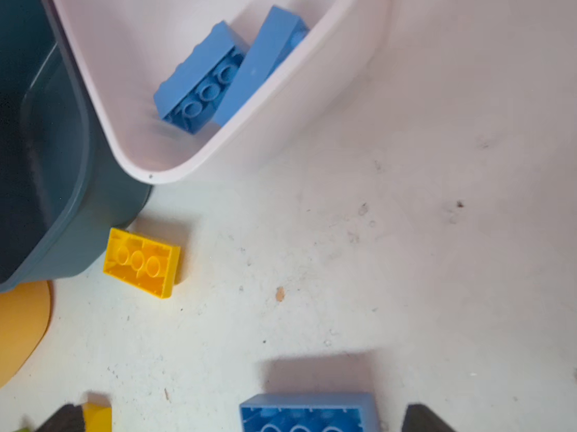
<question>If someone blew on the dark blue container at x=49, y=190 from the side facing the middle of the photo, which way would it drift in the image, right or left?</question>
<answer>Left.</answer>
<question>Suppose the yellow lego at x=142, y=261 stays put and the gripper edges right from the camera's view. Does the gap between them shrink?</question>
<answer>No.</answer>
